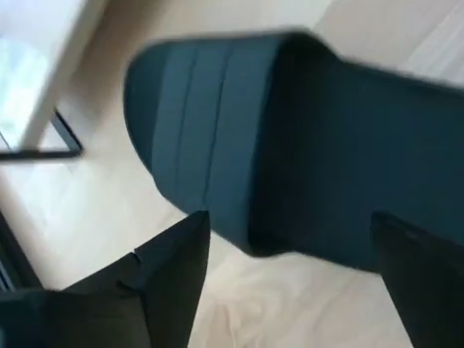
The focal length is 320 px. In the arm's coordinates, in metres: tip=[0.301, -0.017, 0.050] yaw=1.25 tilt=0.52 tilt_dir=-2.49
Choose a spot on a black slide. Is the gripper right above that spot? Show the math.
Black slide: at (343, 170)
Spot straight below the gripper: (328, 207)
Offset right in the picture ≈ 0.007 m
Offset up in the picture ≈ 0.018 m
Picture right, in the arm's axes = (cos(yaw), sin(yaw)) = (cos(1.25), sin(1.25)) = (0.315, 0.949)
Picture up, in the arm's axes = (-sin(yaw), cos(yaw)) = (-0.949, 0.315)
Move = offset right * picture right + offset up * picture up = 0.007 * (0.315, 0.949) + 0.018 * (-0.949, 0.315) = (-0.015, 0.012) m
New position = tip + move = (0.301, -0.017) + (-0.015, 0.012) = (0.286, -0.005) m
Length of the move = sqrt((-0.015)^2 + 0.012^2) = 0.019 m
Lined up (within 0.02 m)? 0.019 < 0.02, so yes
